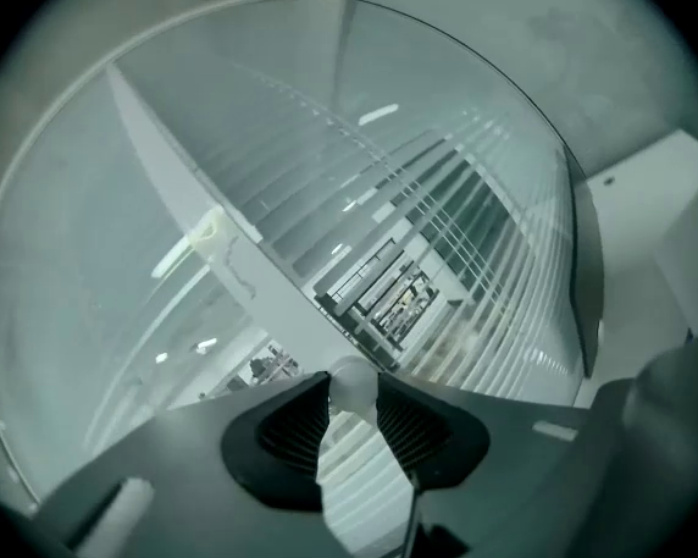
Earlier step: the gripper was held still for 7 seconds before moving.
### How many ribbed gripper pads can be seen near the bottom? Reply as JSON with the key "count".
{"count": 2}

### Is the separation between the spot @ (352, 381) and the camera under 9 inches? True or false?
True.

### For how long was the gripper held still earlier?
7 seconds

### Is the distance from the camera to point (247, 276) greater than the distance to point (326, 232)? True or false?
False.

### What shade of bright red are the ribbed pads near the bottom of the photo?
They're black, not red.

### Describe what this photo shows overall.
A wide, rounded view with a greenish-grey tint shows a gripper at the bottom, with dark ribbed pads on either side of something pale. Beyond it are curved, pale horizontal slats and a wide diagonal strip, with bright lights and some cluttered shapes visible among them.

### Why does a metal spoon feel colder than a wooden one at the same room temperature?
Metal conducts heat away from your hand faster than wood does.

